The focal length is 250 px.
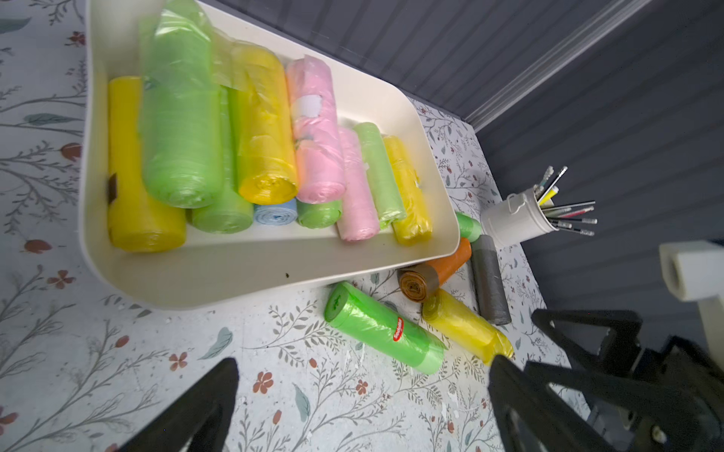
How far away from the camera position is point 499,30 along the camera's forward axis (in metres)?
0.523

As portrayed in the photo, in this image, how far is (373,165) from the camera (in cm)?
33.8

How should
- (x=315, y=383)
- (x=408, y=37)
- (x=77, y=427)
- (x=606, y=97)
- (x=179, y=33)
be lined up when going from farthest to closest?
(x=606, y=97)
(x=408, y=37)
(x=315, y=383)
(x=179, y=33)
(x=77, y=427)

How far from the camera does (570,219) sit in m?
0.468

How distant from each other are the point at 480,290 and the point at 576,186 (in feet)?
1.250

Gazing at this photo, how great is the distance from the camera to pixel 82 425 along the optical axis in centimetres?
15.7

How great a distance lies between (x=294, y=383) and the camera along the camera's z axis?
234 mm

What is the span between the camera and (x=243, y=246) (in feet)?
0.817

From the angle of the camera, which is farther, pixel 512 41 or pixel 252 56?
pixel 512 41

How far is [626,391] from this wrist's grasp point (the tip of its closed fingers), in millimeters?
153

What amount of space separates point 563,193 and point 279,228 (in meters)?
0.666

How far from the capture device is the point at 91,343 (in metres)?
0.171

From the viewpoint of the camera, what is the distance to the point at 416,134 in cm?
39.5

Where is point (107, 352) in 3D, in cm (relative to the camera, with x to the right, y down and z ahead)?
(-17.5, 8.2, 17.4)

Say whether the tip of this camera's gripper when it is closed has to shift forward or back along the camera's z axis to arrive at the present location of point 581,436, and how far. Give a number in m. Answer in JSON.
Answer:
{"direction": "back", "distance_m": 0.035}

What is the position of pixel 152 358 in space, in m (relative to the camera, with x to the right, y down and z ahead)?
(-0.154, 0.091, 0.186)

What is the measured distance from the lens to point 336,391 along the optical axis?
0.833 ft

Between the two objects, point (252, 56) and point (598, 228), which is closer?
point (252, 56)

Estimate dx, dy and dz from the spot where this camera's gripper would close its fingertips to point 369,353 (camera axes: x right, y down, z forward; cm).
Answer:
(0.9, 8.7, 19.5)

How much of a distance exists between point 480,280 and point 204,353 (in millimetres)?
409

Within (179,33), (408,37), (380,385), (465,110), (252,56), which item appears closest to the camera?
(179,33)

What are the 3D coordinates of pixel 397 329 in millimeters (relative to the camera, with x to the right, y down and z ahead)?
(39, 105, 274)

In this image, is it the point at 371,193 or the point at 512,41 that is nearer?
the point at 371,193

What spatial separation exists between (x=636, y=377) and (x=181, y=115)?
390mm

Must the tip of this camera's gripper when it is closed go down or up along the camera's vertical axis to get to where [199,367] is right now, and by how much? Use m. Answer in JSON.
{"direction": "down", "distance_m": 0.054}

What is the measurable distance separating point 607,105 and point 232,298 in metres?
0.779

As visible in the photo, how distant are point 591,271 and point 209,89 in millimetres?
760
